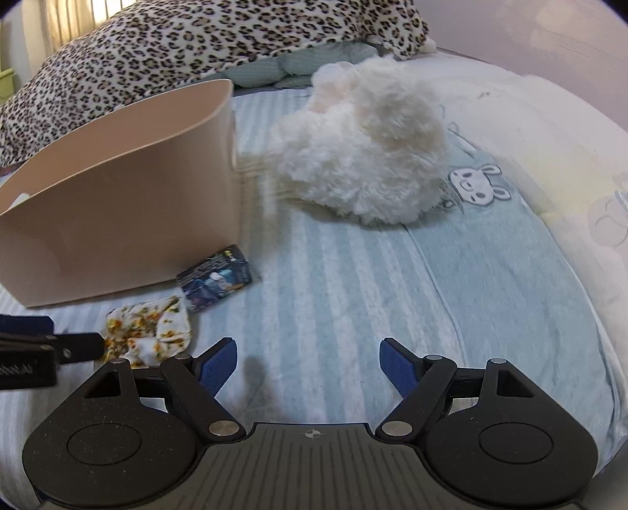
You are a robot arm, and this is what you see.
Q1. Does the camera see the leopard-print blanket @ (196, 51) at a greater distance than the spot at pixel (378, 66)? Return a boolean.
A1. true

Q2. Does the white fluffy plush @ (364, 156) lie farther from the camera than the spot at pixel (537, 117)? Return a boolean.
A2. false

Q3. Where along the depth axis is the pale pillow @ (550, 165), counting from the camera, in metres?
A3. 0.24

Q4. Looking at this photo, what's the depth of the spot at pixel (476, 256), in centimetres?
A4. 22

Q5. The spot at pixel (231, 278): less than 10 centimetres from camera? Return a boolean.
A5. false

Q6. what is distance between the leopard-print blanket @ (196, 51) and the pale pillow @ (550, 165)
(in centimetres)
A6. 72

